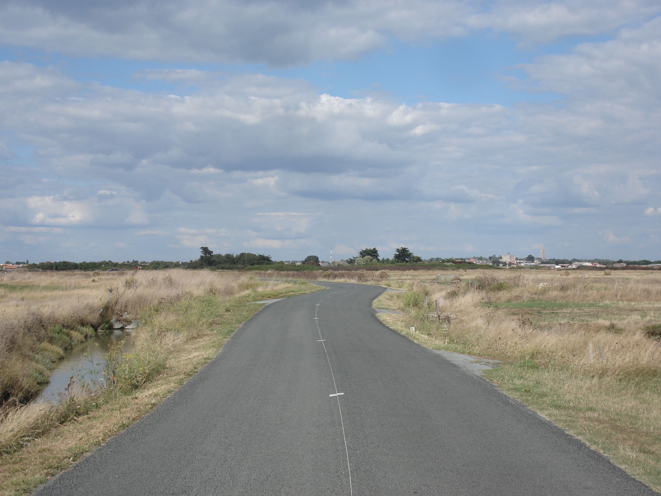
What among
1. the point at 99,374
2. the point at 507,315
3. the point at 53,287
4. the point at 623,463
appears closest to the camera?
the point at 623,463

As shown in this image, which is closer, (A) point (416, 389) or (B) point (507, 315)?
(A) point (416, 389)

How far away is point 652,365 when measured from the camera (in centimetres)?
1108

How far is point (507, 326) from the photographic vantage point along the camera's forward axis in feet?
53.1

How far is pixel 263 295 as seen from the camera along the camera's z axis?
1667 inches

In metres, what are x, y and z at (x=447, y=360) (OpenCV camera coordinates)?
(3.31, 3.19, 12.92)

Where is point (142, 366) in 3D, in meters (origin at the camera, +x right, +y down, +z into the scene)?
(-4.71, 2.97, 11.46)

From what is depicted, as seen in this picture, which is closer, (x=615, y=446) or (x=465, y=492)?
(x=465, y=492)

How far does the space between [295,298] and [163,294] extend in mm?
12251

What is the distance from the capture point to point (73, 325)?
2417cm

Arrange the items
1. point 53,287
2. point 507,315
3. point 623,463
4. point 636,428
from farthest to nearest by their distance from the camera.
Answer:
point 53,287, point 507,315, point 636,428, point 623,463

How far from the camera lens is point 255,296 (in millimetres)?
40626

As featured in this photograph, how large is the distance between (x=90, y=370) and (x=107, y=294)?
778 inches

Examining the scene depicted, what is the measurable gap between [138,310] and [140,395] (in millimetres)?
20613

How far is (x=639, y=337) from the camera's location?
13.8 meters

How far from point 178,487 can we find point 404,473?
2.53 meters

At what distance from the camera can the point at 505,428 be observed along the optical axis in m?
6.92

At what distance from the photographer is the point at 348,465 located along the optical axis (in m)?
5.51

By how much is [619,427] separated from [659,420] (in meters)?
0.96

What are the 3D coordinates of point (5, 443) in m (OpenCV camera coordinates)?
(-4.82, 2.90, 6.80)

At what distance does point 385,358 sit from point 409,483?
7.80 m

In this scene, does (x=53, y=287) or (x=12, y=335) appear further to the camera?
(x=53, y=287)

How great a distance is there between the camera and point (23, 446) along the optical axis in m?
7.05
